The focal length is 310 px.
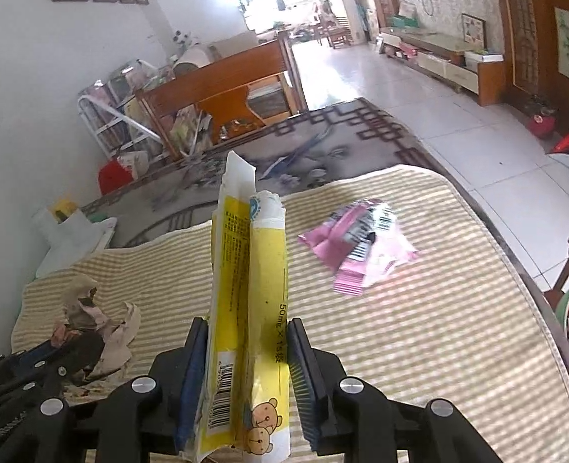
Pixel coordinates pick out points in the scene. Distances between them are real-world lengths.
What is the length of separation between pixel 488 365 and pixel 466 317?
56mm

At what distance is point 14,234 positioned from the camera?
21.21 inches

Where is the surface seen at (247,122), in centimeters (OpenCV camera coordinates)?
(-9.2, -28.4, 76.2)

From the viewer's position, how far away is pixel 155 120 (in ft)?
2.33

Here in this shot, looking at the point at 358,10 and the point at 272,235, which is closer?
the point at 272,235

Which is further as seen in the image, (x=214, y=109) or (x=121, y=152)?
(x=121, y=152)

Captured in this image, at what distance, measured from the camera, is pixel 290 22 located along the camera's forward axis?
14.703 ft

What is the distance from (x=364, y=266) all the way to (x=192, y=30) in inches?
146.46

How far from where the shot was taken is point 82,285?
0.18 metres

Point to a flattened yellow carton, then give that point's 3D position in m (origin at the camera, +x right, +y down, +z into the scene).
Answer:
(241, 276), at (-0.016, 0.017, 0.114)

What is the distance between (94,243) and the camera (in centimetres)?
52.5

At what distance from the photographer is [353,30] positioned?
406.0 centimetres

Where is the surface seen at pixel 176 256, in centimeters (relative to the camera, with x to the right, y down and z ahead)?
(-17.0, 3.9, 46.2)

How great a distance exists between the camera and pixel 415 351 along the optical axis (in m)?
0.26

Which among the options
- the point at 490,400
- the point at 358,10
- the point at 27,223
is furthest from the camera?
the point at 358,10

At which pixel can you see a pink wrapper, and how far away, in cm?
(360, 246), 28.3 cm

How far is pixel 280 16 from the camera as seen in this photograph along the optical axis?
4.40 metres

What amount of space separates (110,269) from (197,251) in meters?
0.18

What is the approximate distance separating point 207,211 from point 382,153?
12.83 inches
